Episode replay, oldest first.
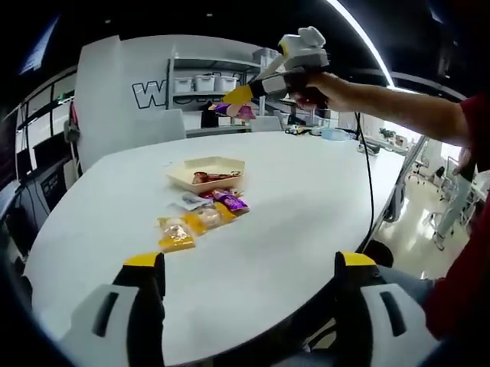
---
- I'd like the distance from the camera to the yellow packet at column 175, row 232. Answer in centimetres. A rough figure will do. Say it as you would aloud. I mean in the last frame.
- twenty-two centimetres
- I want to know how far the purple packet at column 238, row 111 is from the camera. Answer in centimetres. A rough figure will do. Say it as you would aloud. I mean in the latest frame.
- twenty-four centimetres
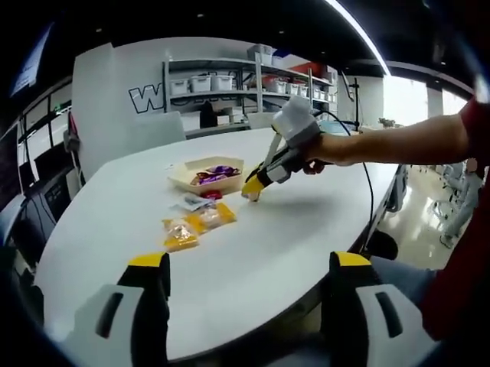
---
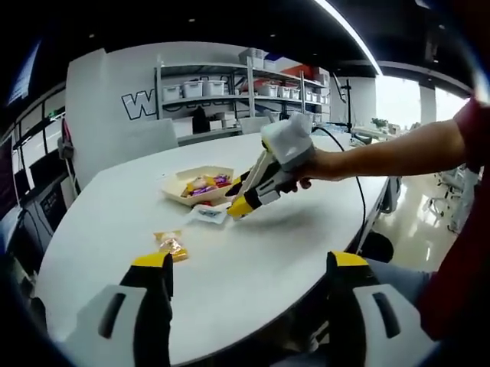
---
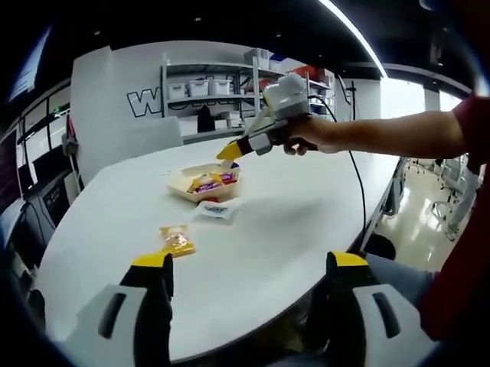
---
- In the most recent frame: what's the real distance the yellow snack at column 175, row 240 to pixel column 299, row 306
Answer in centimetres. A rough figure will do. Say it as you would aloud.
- twenty-one centimetres
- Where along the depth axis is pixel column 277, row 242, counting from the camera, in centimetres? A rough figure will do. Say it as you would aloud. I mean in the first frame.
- twenty-three centimetres
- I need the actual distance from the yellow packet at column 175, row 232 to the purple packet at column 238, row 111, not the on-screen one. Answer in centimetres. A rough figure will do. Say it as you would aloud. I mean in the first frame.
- twenty-one centimetres
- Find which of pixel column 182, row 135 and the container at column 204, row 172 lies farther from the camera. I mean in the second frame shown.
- pixel column 182, row 135
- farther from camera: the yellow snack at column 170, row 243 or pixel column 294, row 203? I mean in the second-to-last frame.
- pixel column 294, row 203
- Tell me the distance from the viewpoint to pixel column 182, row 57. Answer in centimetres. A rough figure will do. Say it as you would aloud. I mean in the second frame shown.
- one hundred ninety-seven centimetres
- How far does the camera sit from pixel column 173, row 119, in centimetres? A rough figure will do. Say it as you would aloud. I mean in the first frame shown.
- one hundred seventeen centimetres
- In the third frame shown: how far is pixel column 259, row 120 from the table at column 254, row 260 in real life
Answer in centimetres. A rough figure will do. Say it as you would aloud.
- one hundred sixty-one centimetres
